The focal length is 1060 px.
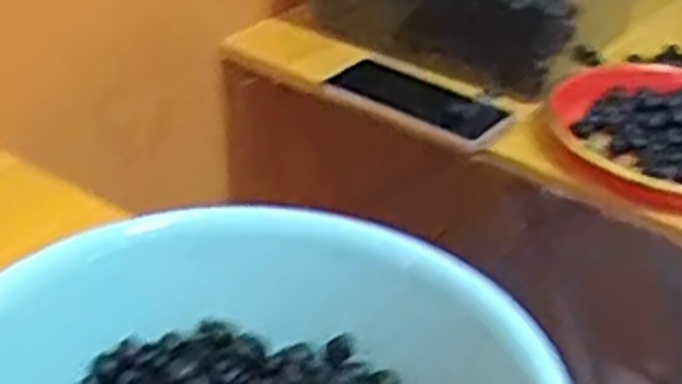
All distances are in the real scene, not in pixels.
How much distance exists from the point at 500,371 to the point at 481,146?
383mm

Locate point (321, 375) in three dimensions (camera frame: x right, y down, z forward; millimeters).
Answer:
(-11, 106, 611)

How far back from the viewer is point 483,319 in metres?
0.560

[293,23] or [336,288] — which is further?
[293,23]

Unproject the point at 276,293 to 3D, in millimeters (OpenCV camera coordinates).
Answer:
(-37, 59, 616)

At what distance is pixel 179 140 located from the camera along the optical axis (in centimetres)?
107.2

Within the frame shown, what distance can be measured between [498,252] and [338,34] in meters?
0.319

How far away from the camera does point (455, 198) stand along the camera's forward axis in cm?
116.0

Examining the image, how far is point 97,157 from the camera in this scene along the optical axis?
1054 mm

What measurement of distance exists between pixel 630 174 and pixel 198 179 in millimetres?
437

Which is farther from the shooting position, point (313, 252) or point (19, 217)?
point (19, 217)

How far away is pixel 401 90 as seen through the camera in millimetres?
959

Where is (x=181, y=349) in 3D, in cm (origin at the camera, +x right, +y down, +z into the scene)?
(-9.2, 9.1, 61.4)

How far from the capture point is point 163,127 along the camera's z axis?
106.6 centimetres

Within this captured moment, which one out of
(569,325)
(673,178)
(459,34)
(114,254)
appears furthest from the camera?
(569,325)

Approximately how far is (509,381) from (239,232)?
17.0 centimetres

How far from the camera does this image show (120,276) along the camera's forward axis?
1.930 ft

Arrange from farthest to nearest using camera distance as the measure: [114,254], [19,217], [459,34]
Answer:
1. [459,34]
2. [19,217]
3. [114,254]

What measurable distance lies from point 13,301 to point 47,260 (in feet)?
0.087

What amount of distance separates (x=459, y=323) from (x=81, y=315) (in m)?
0.205

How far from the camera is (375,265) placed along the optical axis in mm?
596

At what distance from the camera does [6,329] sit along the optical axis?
1.757 feet

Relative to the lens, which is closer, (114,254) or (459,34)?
(114,254)
